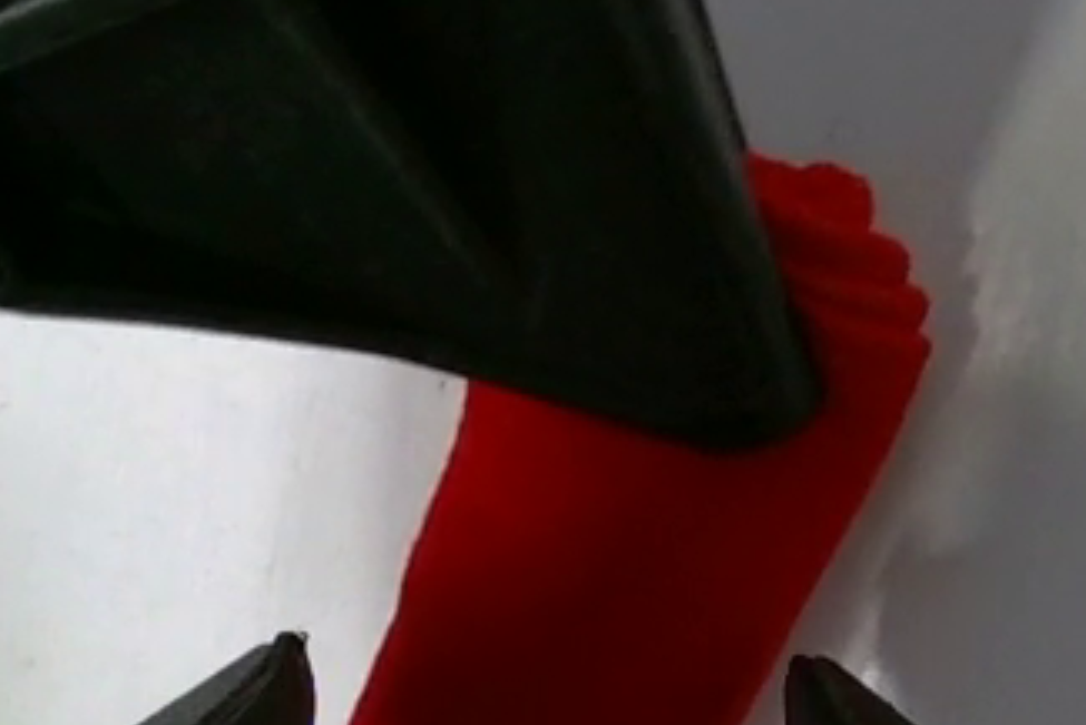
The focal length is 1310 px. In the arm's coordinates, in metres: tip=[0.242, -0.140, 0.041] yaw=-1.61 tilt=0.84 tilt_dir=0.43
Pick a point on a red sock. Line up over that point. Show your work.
Red sock: pixel (606, 589)
Spot straight below the gripper: (546, 677)
Error right in the picture ~ 0.007 m
Error up in the picture ~ 0.010 m
Picture right, in the arm's axes = (cos(yaw), sin(yaw)) = (cos(-1.61), sin(-1.61)) = (-0.039, -0.999)
Picture up, in the arm's axes = (-sin(yaw), cos(yaw)) = (0.999, -0.039)
Move = error right * picture right + error up * picture up = 0.007 * (-0.039, -0.999) + 0.010 * (0.999, -0.039) = (0.010, -0.007) m
Goal = tip + move = (0.242, -0.140) + (0.010, -0.007) = (0.252, -0.147) m
Length of the move = sqrt(0.010**2 + (-0.007)**2) = 0.012 m
Lined up to begin with (within 0.02 m)? 0.012 < 0.02, so yes
